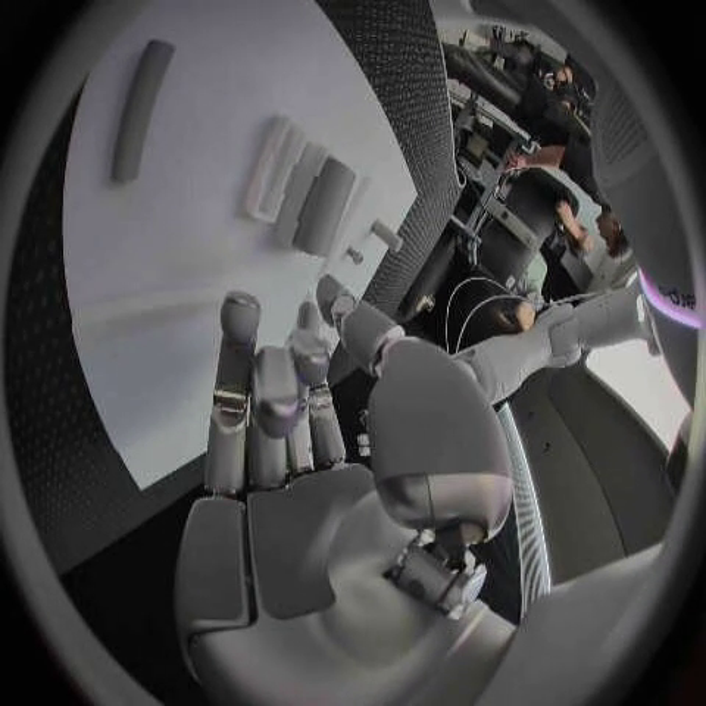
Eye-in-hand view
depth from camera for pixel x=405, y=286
59.2 centimeters
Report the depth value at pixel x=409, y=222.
33.6 centimeters
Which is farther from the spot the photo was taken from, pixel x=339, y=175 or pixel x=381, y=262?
Pixel x=381, y=262
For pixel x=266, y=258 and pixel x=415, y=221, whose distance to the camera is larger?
Pixel x=415, y=221
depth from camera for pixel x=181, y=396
14.4 centimeters
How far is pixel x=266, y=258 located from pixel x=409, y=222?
29.7 centimeters
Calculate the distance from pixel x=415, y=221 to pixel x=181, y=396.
43.7 centimeters
